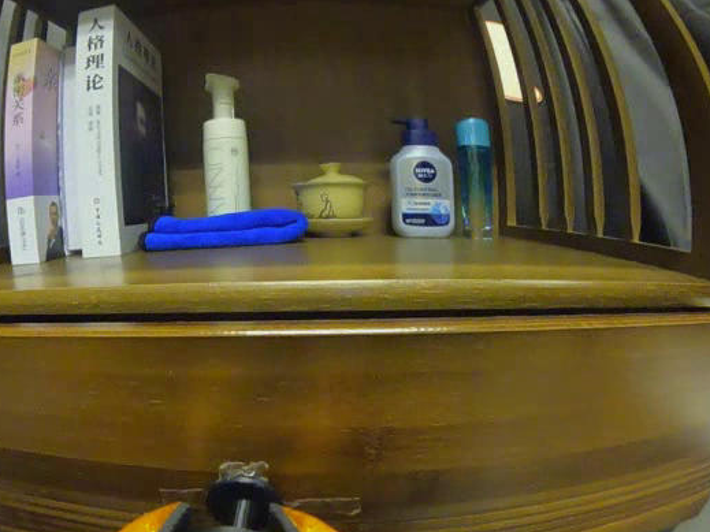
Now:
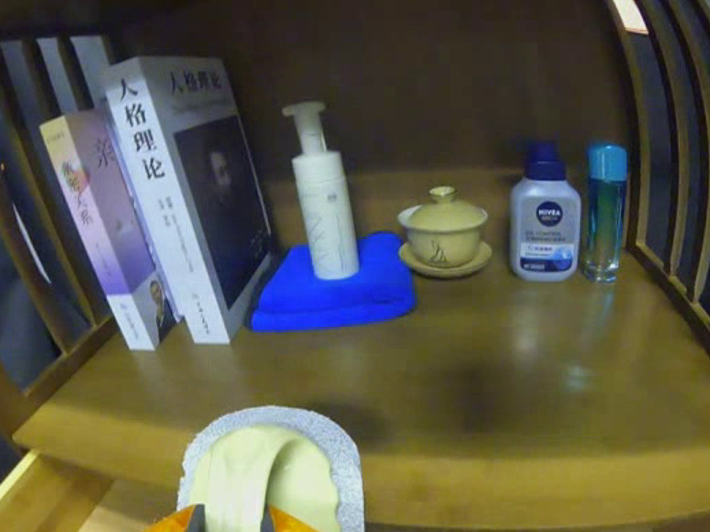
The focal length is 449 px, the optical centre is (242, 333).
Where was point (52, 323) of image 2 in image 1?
out of view
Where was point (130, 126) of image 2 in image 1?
[88, 50]
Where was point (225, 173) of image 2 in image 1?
[144, 124]
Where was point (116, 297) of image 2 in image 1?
[18, 200]
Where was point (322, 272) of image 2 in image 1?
[216, 210]
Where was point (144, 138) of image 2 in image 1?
[95, 60]
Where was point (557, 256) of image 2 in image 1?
[435, 210]
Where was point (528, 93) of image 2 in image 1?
[410, 102]
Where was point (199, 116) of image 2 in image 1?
[137, 72]
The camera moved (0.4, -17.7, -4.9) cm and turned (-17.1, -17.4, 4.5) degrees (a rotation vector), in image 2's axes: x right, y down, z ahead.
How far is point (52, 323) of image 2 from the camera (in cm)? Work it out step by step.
In image 1: out of view, so can't triangulate
Depth by eye: about 37.1 cm
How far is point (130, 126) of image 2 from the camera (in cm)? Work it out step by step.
In image 1: (88, 50)
Lens distortion: too large to triangulate
Depth by eye: about 27.9 cm
